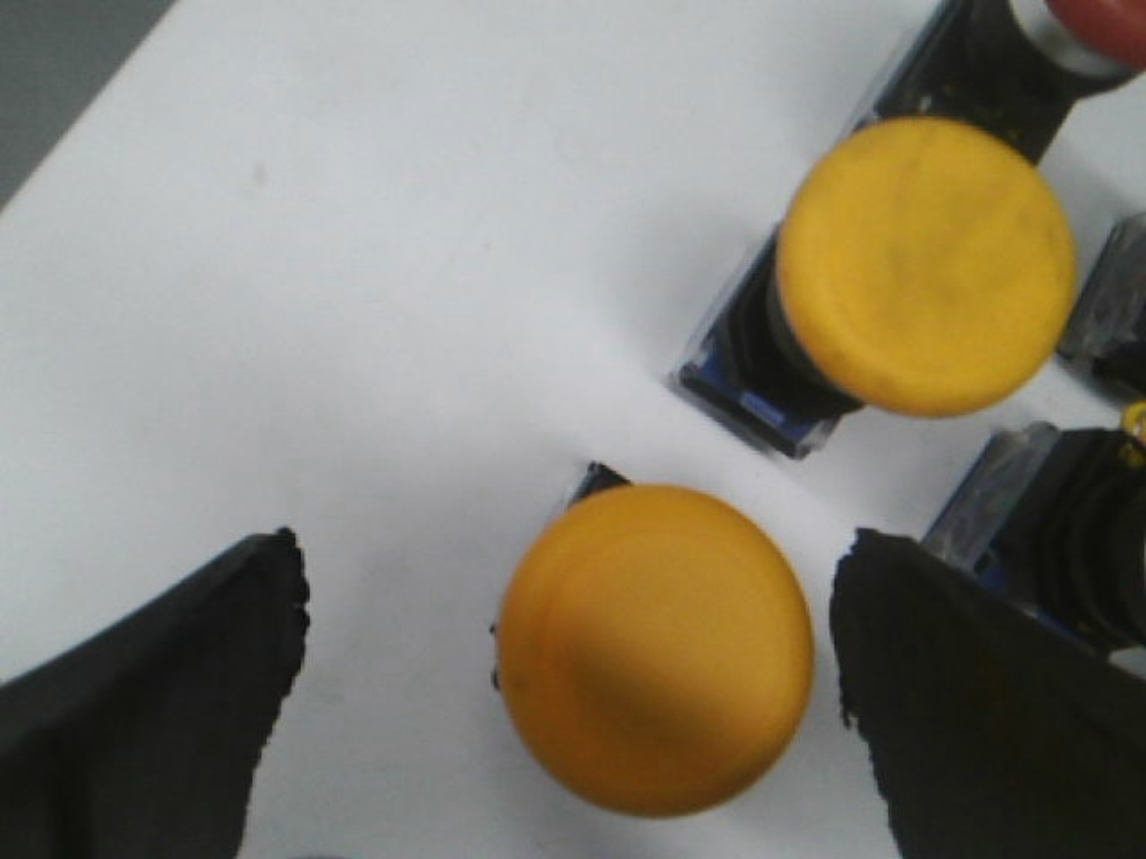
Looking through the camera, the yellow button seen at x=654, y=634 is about 0.104 metres away.
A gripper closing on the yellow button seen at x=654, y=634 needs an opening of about 0.037 metres.
